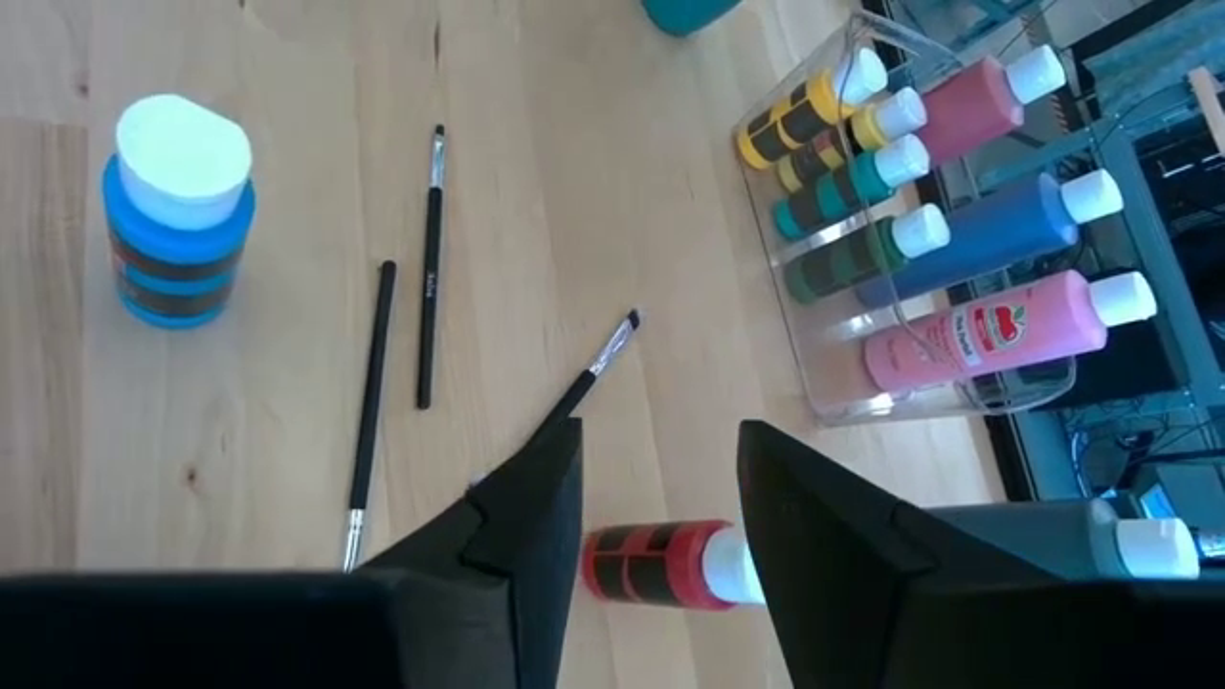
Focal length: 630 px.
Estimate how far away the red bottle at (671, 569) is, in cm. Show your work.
True span ≈ 3.1 cm
Edges: (669, 523), (673, 605)
Span in the image = sqrt((673 - 669)^2 + (605 - 523)^2) = 82 px
Depth = focal length * true span / span in the image = 630 * 3.1 / 82 = 23.8 cm
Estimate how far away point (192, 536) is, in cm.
20.6
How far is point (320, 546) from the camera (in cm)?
22.8
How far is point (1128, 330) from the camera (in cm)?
233.1
